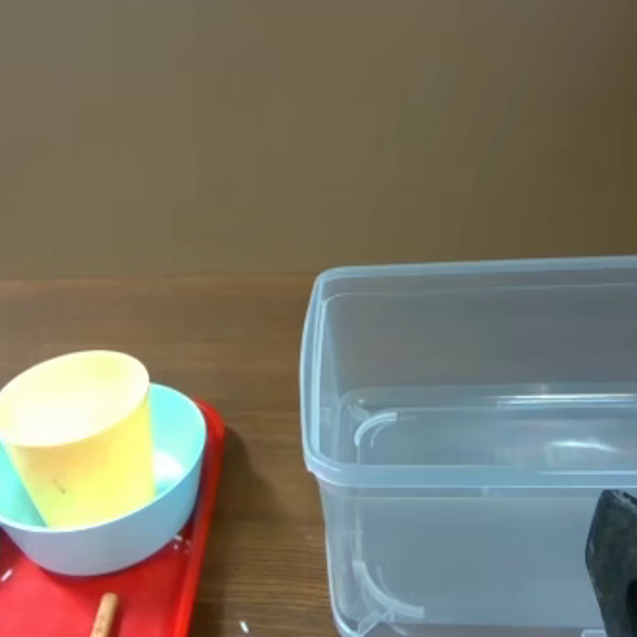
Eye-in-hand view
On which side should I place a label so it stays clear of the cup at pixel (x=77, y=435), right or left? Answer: Right.
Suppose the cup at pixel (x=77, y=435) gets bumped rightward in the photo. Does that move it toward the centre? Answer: Yes.
